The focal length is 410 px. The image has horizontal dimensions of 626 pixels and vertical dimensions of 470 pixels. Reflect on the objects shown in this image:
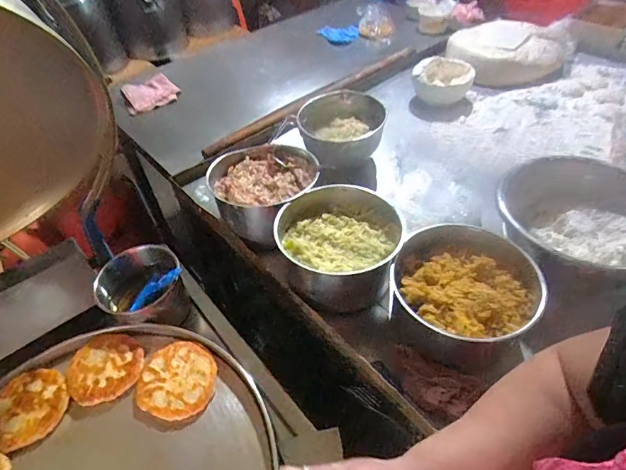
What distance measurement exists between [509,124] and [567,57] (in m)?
0.55

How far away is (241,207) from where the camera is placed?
73.6 centimetres

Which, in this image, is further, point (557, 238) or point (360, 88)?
point (360, 88)

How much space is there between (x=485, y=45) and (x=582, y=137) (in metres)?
0.40

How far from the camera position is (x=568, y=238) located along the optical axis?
30.13 inches

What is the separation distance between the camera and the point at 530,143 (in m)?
1.02

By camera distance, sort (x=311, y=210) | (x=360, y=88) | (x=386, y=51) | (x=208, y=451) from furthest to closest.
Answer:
(x=386, y=51), (x=360, y=88), (x=311, y=210), (x=208, y=451)

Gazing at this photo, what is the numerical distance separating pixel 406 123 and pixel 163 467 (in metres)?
0.96

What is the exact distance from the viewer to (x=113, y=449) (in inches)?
23.83

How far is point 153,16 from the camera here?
2.20 m

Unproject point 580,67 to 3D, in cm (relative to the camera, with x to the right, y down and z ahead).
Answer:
(85.1, -53.4, 133.3)

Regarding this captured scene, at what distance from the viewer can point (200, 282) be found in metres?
0.89

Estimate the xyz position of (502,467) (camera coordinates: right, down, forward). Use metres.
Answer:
(0.158, 0.195, 0.349)

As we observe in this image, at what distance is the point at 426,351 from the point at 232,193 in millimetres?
452

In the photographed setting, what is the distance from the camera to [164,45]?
2351 millimetres

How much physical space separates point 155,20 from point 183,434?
2285 millimetres

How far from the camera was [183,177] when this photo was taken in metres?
0.98

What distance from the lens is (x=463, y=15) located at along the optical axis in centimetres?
169.6

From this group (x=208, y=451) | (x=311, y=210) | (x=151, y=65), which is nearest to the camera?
(x=208, y=451)

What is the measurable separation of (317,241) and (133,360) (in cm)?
37.3

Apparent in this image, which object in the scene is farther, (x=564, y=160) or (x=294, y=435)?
(x=564, y=160)

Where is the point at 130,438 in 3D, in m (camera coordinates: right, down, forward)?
(-0.280, 0.311, 0.617)
